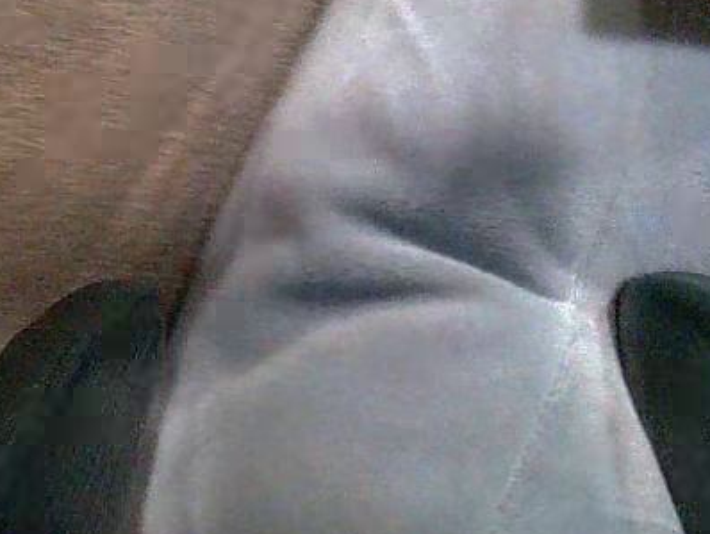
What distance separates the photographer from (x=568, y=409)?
0.104m

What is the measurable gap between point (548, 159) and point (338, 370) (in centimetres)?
4.6

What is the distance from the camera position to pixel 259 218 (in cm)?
11.6

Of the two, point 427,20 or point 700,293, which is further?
point 427,20

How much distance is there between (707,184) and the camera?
114 mm

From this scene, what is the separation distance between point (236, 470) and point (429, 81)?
0.064m

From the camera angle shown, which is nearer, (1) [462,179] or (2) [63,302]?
(2) [63,302]

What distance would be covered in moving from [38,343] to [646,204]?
0.088 metres

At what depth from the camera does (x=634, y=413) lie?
0.344 feet

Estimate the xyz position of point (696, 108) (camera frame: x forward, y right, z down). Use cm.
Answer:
(12.0, 5.6, -2.6)

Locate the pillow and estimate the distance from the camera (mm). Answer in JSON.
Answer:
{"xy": [473, 279], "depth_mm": 108}

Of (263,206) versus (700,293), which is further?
(263,206)

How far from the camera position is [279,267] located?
0.114m

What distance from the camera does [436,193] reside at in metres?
0.113

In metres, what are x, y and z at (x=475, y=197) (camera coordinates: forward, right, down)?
(0.113, 0.018, -0.011)

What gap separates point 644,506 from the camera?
10.0 centimetres

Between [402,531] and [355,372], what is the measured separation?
21 mm

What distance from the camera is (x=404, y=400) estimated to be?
101mm
